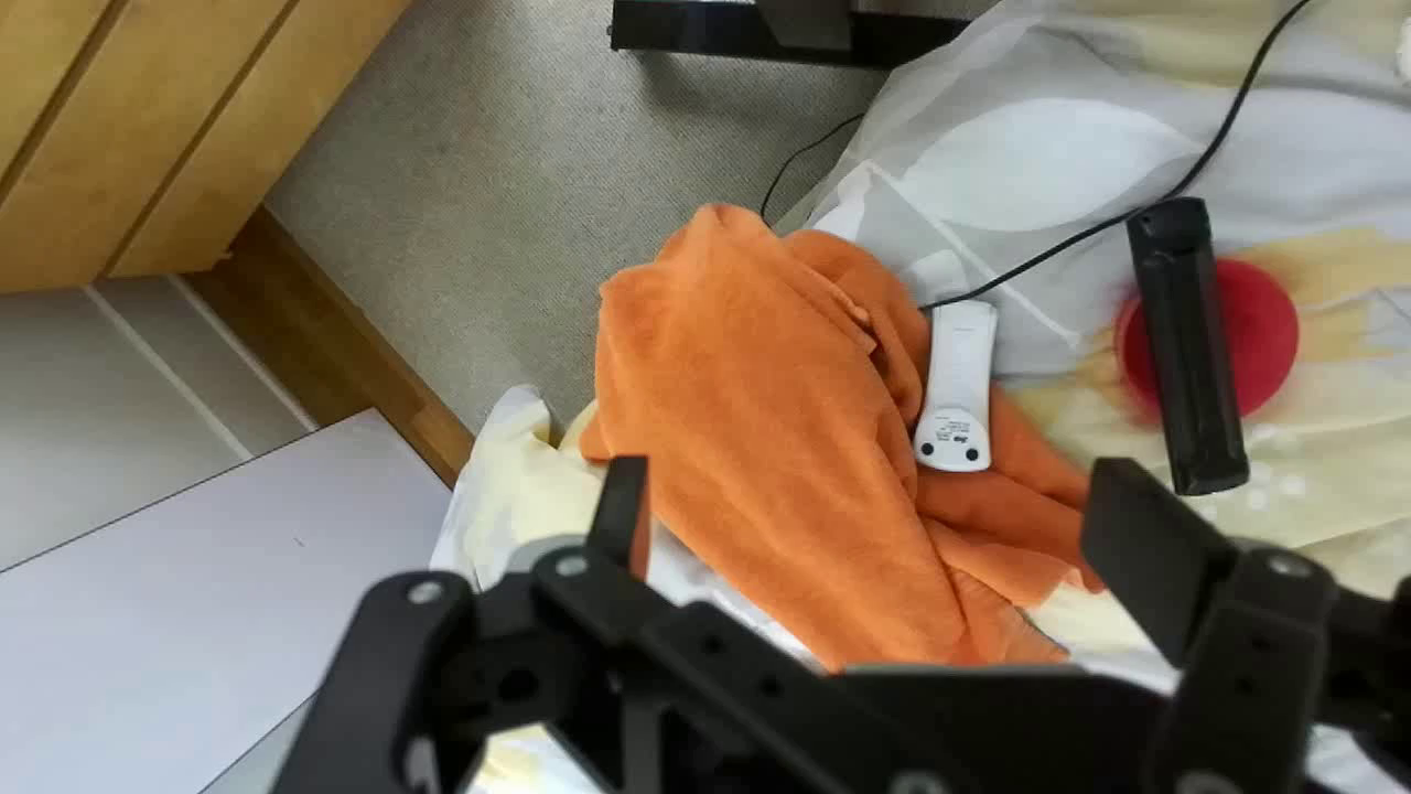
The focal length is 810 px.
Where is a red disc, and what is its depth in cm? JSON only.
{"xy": [1262, 336], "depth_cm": 56.4}
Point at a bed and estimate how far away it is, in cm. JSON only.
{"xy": [1058, 165], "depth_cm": 58.8}
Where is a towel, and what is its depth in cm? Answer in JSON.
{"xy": [760, 420], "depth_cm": 60.6}
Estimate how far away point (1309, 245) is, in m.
0.570
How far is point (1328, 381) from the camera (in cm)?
58.9
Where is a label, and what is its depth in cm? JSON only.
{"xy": [954, 430], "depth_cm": 61.6}
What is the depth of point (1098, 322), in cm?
60.9
